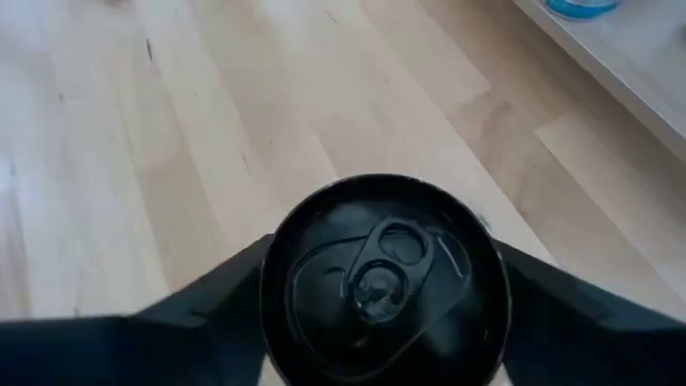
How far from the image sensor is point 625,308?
0.06 meters

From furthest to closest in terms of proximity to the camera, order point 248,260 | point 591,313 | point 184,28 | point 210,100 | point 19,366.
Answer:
point 184,28
point 210,100
point 248,260
point 591,313
point 19,366

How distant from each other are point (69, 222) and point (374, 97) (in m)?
0.26

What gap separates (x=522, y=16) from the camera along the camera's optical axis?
0.973ft

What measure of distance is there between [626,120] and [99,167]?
0.41 meters

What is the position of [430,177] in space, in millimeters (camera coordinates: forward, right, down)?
(251, 63, -12)

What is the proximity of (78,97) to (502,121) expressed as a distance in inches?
14.35

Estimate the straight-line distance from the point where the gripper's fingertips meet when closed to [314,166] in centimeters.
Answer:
16.2

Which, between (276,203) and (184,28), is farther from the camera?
(184,28)

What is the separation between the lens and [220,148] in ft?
0.91

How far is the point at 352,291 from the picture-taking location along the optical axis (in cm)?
8.5

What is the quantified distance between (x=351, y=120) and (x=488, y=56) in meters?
0.13

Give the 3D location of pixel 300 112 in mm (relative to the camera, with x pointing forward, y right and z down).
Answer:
(283, -34, -66)

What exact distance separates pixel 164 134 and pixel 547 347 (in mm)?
298

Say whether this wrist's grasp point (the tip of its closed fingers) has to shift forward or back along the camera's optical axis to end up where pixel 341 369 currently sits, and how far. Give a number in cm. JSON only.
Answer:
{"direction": "back", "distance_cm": 2.9}

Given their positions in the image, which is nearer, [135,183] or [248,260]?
[248,260]

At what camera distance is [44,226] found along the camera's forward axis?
0.875ft

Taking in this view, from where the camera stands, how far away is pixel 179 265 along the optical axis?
244mm

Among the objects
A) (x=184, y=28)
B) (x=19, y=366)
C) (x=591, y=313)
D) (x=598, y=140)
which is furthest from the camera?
(x=184, y=28)

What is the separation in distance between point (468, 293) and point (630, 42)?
0.24 metres

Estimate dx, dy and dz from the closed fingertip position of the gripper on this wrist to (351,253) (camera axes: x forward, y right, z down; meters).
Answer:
(-0.019, -0.008, -0.003)

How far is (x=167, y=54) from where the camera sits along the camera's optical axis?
12.68 inches

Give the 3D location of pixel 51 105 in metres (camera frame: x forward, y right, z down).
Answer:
(0.313, -0.263, -0.080)

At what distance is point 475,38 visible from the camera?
29.3cm

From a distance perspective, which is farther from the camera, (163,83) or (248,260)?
(163,83)

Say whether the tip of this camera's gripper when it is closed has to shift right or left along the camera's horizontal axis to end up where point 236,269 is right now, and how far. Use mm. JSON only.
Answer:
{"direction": "left", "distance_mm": 34}

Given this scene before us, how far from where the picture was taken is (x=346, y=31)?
310 mm
